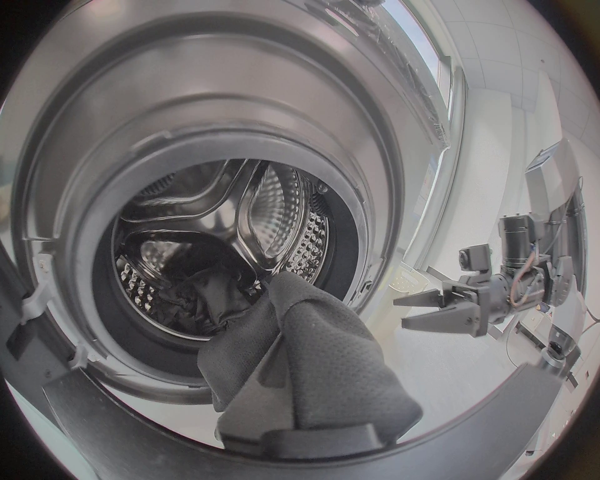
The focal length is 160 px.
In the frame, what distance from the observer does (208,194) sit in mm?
331

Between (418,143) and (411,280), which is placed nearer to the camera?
(418,143)

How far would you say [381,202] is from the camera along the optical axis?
18.1 cm

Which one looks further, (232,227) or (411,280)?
(411,280)

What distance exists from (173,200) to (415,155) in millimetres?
445

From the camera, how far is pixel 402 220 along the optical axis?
0.728 feet

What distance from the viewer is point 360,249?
7.65 inches

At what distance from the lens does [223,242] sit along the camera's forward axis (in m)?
0.39

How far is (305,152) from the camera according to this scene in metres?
0.10

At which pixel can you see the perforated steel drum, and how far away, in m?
(274,212), 0.454 m

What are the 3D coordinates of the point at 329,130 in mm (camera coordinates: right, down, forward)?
(24, -84, 110)

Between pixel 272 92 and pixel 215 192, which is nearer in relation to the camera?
pixel 272 92

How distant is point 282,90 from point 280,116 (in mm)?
18

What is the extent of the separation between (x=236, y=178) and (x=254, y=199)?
0.07 m

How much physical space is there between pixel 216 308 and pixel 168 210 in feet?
0.78

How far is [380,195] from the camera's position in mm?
175

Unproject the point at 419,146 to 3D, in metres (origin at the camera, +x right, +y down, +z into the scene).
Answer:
(0.163, -0.125, 0.168)

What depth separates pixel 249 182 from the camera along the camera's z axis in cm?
38.2
